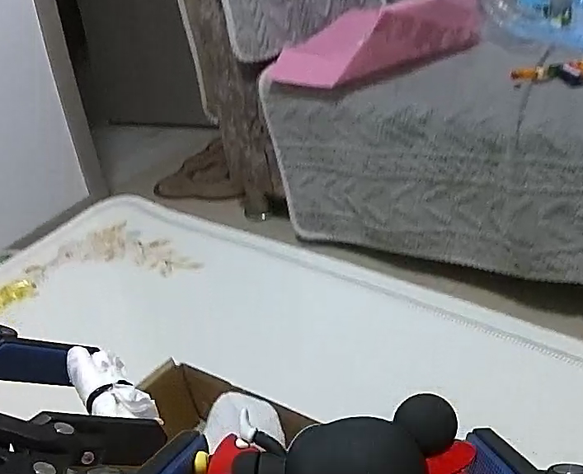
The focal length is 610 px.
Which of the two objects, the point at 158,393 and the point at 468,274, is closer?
the point at 158,393

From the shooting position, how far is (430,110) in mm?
1065

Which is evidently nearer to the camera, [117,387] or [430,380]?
[117,387]

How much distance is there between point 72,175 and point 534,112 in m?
1.22

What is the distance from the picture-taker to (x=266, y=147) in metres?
1.41

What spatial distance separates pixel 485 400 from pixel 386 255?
0.98m

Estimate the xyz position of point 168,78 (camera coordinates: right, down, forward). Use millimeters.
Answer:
(-481, -620, 2302)

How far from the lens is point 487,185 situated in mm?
1038

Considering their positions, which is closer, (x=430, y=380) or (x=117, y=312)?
(x=430, y=380)

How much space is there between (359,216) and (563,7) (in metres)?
0.68

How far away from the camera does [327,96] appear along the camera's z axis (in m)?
1.20

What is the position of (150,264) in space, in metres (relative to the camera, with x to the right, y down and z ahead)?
(-0.128, 0.023, 0.545)

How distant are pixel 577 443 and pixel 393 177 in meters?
0.91

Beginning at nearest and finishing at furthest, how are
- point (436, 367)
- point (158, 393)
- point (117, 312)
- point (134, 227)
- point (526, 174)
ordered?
point (158, 393), point (436, 367), point (117, 312), point (134, 227), point (526, 174)

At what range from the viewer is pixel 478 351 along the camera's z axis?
0.38m

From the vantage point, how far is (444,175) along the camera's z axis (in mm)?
1091

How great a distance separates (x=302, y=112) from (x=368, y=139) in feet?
0.53

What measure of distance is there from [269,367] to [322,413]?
0.193 feet

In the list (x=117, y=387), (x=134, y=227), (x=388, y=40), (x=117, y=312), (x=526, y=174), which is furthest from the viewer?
(x=388, y=40)

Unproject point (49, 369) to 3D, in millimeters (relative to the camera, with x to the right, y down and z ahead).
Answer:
(-105, 54, 244)

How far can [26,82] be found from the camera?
1452mm

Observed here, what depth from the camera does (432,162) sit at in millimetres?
1096

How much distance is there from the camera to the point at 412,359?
0.38 metres
